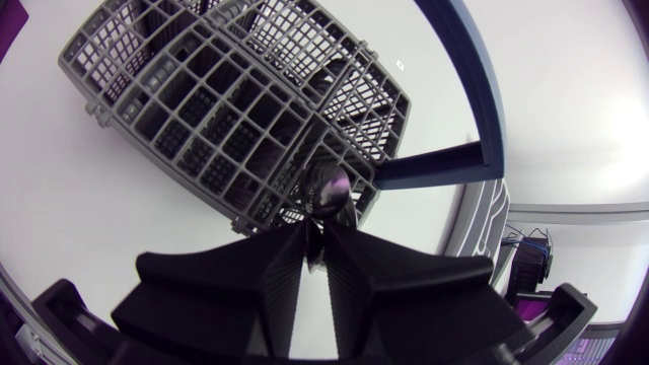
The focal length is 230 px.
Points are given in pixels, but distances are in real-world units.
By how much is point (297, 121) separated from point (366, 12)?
0.33 m

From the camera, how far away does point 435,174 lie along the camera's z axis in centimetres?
10.8

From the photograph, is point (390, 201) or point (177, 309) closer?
point (177, 309)

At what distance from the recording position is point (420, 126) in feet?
1.21

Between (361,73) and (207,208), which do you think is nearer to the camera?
(361,73)

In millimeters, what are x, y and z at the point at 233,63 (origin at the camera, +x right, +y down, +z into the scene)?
(-43, -54, 108)

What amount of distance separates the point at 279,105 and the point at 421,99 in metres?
0.35

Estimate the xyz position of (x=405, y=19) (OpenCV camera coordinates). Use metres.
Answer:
(0.190, -0.308, 0.388)

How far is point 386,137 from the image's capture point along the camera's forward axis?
0.528 feet

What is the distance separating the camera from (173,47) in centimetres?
9.3

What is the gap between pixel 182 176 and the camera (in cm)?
9.3

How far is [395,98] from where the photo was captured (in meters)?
0.16

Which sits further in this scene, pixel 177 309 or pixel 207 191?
pixel 207 191

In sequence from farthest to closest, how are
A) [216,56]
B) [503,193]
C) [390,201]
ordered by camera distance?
1. [503,193]
2. [390,201]
3. [216,56]

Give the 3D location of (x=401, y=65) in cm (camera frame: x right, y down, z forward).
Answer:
(15.2, -17.7, 35.9)

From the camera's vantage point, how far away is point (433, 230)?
0.38 metres

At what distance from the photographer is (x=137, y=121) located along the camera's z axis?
0.08 meters

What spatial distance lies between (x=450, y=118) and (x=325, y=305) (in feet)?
1.44

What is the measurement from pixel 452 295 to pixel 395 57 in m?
0.40

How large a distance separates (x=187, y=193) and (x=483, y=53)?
233 mm

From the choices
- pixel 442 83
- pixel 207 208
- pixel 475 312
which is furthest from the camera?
pixel 442 83

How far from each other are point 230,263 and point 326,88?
0.12 metres

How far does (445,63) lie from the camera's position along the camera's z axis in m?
0.45
